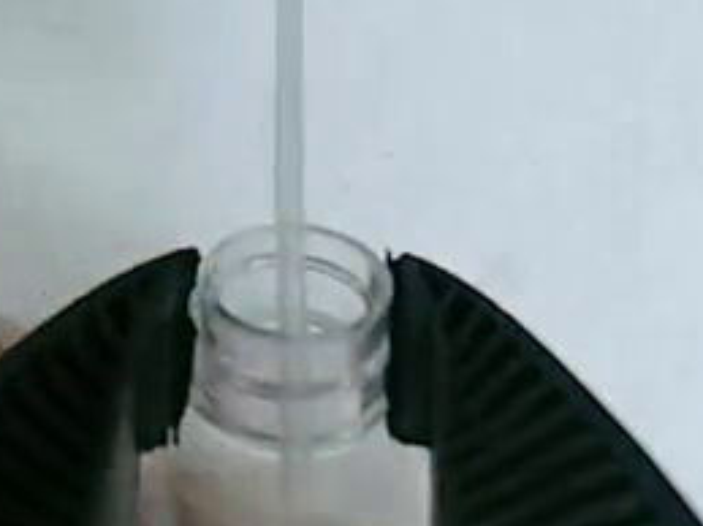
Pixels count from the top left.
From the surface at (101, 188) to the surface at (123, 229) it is 1 centimetre.
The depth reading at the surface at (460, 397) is 12 centimetres.
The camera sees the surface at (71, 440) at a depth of 10 centimetres.
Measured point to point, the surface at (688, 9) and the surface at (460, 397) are 17 centimetres apart.
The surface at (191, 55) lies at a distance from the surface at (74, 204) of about 4 centimetres.
